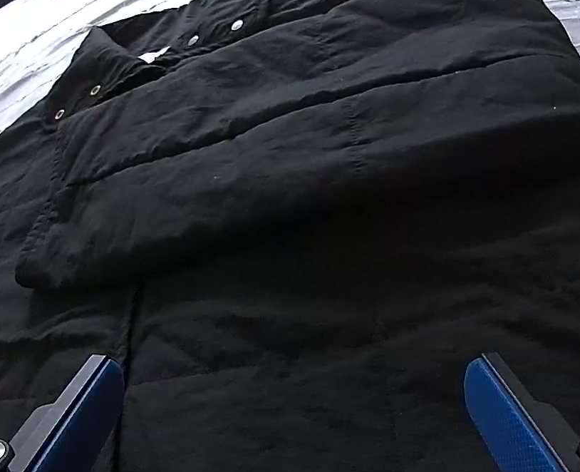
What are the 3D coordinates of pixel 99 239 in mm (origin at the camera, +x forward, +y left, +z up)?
(236, 109, -2)

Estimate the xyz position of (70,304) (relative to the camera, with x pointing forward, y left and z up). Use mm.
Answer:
(234, 128, -41)

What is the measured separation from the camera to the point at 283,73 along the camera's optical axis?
0.271m

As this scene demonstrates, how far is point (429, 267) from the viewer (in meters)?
0.172

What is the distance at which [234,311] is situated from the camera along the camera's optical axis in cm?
19.2

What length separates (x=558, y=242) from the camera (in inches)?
6.13

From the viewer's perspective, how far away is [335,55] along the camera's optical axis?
0.869 feet

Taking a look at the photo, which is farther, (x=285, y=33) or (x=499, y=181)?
(x=285, y=33)

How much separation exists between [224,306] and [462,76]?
160 mm

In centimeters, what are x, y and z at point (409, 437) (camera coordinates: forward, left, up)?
(14.1, -4.2, -7.2)

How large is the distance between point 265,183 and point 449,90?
0.100m

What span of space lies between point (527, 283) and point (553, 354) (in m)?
0.030

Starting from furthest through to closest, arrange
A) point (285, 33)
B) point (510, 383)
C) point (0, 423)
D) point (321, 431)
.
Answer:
point (285, 33)
point (0, 423)
point (321, 431)
point (510, 383)

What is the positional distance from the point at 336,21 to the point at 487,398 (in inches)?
10.54

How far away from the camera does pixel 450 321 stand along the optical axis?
6.21 inches

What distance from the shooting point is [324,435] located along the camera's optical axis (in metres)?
0.152

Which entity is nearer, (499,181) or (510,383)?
(510,383)

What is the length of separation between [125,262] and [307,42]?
18.4cm

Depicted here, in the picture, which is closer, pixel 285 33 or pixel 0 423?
pixel 0 423

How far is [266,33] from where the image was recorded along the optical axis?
0.297 meters

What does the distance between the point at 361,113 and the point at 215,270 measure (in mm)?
104

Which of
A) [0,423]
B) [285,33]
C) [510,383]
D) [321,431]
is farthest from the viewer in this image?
[285,33]

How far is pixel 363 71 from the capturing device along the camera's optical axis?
0.237m
